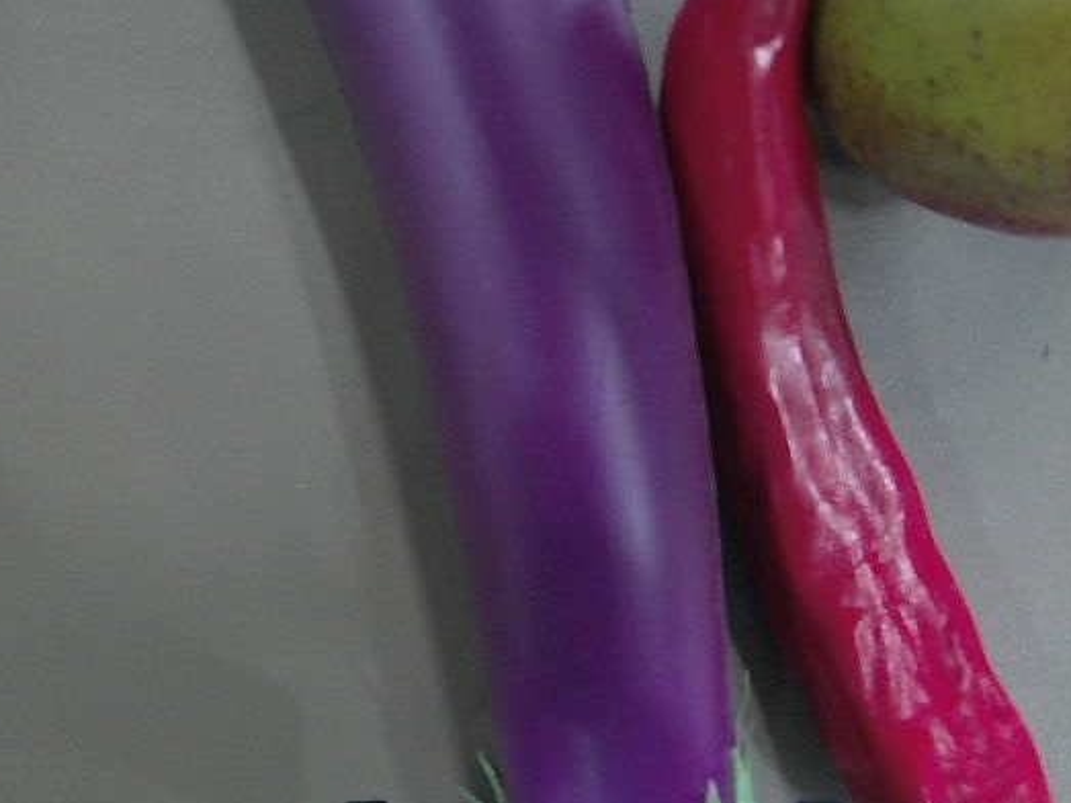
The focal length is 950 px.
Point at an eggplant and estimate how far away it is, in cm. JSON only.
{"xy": [568, 345], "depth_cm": 13.1}
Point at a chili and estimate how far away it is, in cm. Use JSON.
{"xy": [830, 451], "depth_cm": 15.1}
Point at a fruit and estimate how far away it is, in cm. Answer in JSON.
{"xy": [998, 21], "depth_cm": 12.0}
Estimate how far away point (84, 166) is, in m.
0.148
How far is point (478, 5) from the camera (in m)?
0.123
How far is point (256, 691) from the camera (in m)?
0.158
